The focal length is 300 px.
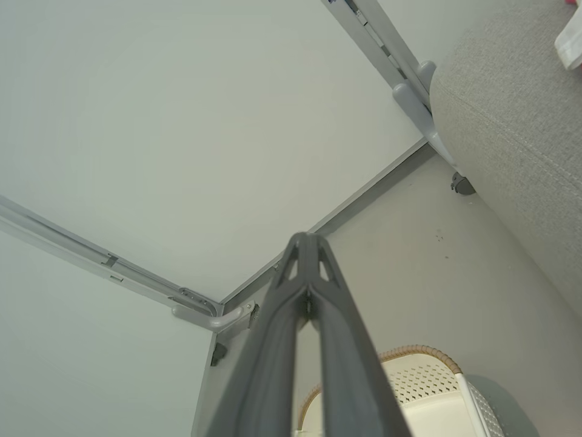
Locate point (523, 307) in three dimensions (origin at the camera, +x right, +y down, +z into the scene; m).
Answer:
(0.377, 0.144, 0.466)

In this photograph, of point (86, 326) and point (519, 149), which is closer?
point (519, 149)

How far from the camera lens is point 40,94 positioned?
2.261ft

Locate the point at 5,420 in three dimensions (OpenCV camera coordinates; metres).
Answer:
(-0.590, 0.416, 0.590)

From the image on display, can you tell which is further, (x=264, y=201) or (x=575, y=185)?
(x=264, y=201)

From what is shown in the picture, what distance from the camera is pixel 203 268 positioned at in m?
1.053

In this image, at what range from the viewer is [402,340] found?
0.600 meters

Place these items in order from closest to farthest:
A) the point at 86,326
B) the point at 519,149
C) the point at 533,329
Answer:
the point at 519,149
the point at 533,329
the point at 86,326

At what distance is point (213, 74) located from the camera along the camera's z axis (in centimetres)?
67.9

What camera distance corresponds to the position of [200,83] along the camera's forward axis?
2.257 ft

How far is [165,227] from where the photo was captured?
0.941 metres

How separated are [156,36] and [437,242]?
75.8 centimetres

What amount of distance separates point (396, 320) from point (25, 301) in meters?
0.889

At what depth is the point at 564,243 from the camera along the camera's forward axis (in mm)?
221

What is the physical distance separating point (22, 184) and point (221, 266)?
24.38 inches

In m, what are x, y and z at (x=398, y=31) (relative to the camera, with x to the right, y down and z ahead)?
(0.232, -0.403, 0.627)

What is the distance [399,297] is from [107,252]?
91.5 cm

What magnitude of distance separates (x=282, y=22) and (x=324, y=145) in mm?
294

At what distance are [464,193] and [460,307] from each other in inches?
10.42

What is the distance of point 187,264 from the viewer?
1.040 metres

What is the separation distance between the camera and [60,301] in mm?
785

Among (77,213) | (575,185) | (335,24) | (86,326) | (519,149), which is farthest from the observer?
(77,213)
